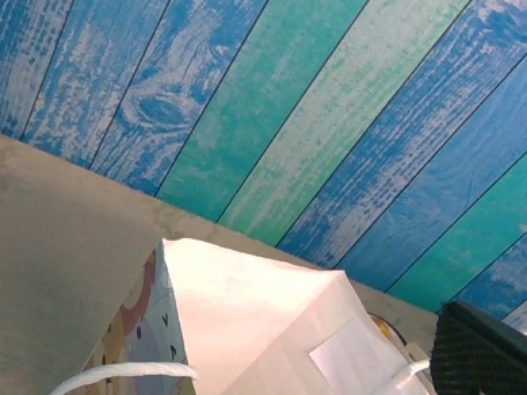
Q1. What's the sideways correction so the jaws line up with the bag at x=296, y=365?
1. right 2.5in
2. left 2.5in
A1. 1. right 2.5in

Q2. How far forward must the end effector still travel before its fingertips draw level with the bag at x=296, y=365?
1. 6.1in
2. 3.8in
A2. 1. 6.1in

